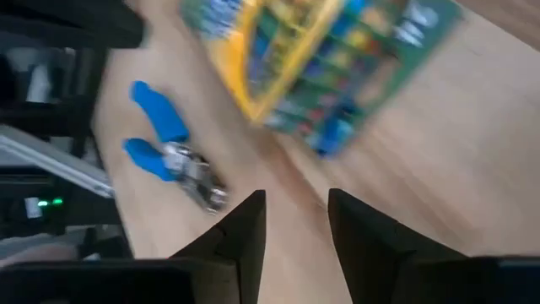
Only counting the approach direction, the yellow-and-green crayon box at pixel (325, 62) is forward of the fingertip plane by 7 millimeters.
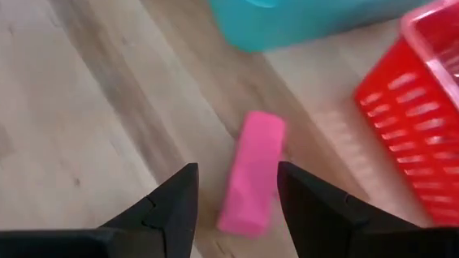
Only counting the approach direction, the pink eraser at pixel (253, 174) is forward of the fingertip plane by 10 millimeters.
